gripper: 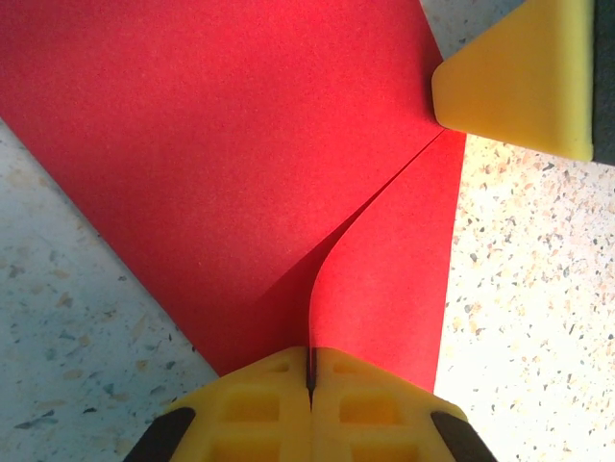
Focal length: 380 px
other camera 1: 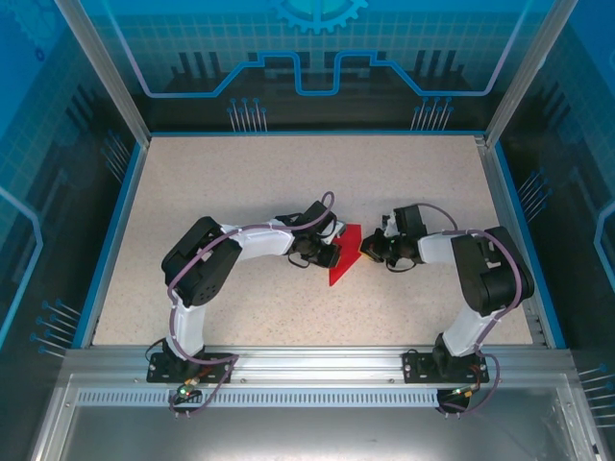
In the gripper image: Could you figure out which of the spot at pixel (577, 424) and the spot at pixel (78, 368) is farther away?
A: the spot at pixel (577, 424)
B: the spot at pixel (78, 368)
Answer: A: the spot at pixel (577, 424)
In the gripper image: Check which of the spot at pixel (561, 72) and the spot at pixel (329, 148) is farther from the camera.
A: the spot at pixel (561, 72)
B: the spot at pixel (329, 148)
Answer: B: the spot at pixel (329, 148)
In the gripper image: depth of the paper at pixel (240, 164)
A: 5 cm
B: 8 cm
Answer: B: 8 cm
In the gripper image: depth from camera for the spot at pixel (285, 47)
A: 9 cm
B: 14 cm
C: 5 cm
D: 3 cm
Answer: A: 9 cm
